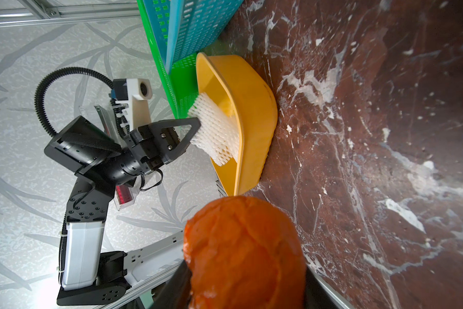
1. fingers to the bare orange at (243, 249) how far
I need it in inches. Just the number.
1.4
